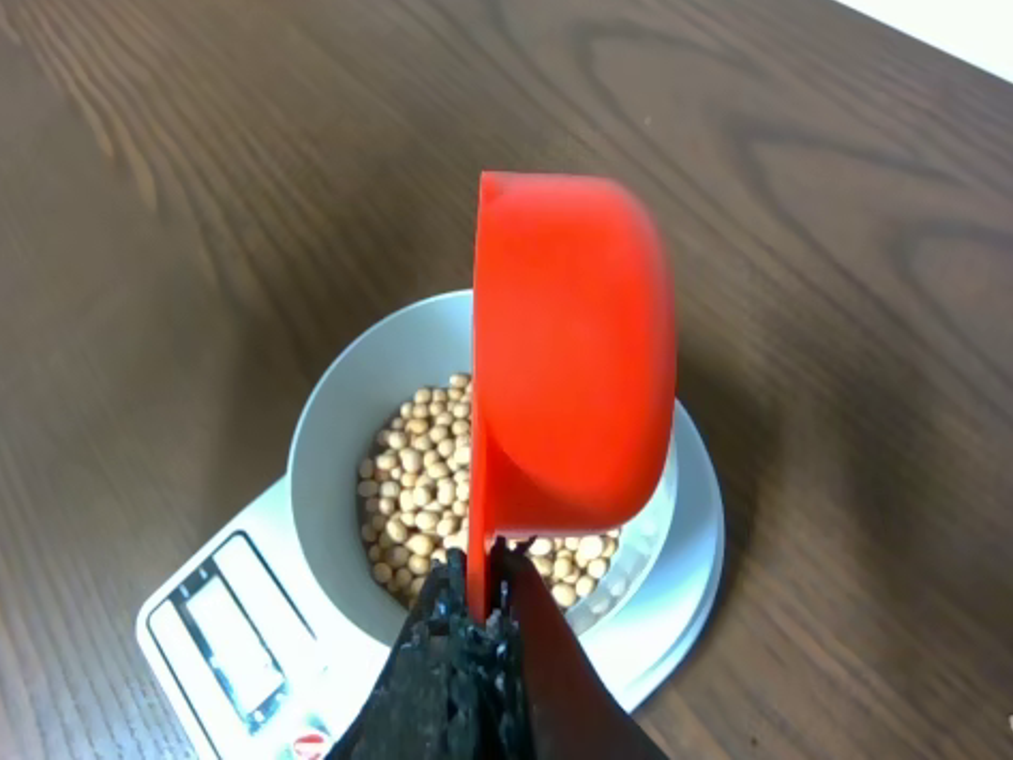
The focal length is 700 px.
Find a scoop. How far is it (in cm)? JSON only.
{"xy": [577, 367], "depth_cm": 9.0}
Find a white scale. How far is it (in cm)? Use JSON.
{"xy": [266, 666], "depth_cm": 26.2}
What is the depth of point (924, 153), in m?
0.324
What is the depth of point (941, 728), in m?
0.231
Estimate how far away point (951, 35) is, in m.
0.341
